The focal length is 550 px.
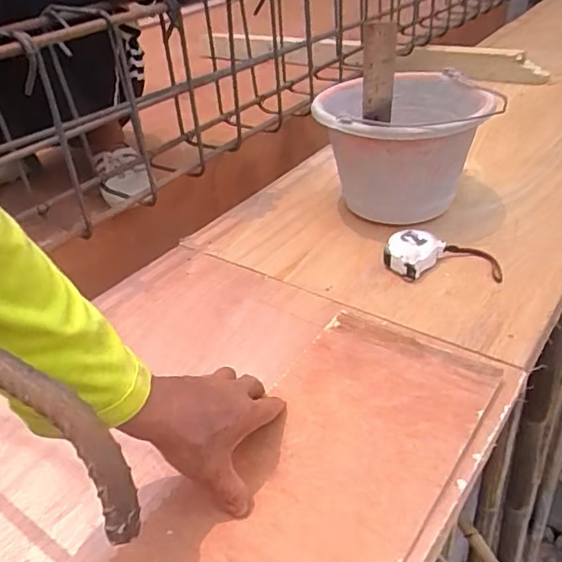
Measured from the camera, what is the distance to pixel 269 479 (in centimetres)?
47.2

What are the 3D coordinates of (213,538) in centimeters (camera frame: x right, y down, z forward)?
(-5.3, 20.3, 43.4)

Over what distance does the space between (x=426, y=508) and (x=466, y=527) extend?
70.98 inches

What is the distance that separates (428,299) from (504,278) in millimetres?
109

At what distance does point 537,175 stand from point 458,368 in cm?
53.0

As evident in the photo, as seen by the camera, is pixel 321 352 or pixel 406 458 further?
pixel 321 352

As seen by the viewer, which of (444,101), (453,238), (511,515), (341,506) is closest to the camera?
(341,506)

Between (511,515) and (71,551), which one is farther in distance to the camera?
(511,515)

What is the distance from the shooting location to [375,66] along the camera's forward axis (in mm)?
681

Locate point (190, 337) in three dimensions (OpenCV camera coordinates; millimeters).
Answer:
(-109, 69, 666)

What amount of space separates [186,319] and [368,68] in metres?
0.384

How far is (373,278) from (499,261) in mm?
178

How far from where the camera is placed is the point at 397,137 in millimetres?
720

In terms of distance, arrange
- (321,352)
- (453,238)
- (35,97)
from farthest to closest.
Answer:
(453,238) → (35,97) → (321,352)

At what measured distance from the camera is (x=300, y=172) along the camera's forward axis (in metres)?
1.036

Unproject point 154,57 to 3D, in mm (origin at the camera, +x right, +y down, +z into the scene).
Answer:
(-246, -434, 1071)

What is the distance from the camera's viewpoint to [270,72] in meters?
1.166

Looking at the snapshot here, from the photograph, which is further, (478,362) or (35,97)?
(35,97)

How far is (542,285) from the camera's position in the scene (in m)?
0.675

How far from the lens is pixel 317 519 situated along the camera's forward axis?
0.441 m

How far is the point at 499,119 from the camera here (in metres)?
1.136

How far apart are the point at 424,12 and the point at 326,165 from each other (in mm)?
1004

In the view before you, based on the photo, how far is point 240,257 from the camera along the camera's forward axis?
0.784m
